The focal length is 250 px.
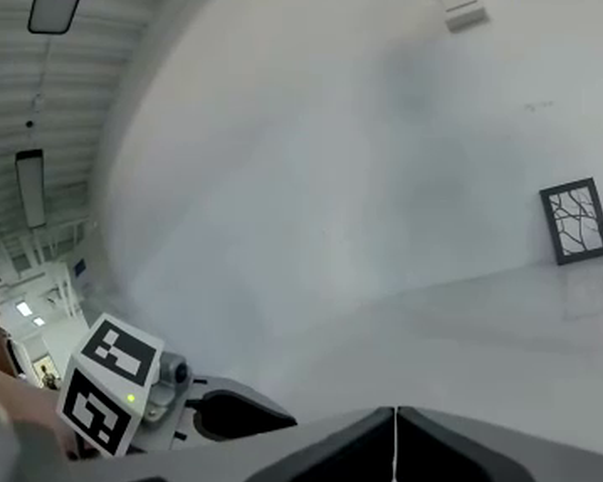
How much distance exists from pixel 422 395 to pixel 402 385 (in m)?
0.036

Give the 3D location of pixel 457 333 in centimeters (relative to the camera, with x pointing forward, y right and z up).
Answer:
(28.3, 20.6, -12.5)

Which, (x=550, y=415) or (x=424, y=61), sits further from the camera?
(x=424, y=61)

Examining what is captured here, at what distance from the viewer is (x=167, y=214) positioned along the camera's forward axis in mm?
1284

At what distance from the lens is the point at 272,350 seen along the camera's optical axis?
1.976 ft

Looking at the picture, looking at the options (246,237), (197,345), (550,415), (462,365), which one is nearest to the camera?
(550,415)

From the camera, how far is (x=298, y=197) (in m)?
0.729

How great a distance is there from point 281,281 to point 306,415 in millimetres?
574

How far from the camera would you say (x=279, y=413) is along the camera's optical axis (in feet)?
0.734

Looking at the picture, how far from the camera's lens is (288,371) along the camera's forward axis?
1.420ft

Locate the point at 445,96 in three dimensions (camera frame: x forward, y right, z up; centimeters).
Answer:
(44.0, 27.1, 31.3)

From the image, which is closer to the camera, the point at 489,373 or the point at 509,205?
the point at 489,373

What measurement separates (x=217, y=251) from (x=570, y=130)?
1129 millimetres

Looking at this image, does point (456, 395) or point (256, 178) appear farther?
point (256, 178)

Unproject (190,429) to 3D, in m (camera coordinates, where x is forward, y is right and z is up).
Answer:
(0.180, -0.101, -0.144)

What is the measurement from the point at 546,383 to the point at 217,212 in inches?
40.60

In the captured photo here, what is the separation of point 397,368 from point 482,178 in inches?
15.93

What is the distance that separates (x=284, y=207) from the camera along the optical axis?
0.768 m

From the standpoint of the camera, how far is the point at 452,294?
41.9cm

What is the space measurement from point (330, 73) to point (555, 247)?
0.654 metres

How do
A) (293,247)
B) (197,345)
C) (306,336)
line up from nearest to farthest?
(306,336) → (293,247) → (197,345)

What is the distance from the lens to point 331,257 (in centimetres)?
69.2

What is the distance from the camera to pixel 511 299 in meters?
0.290
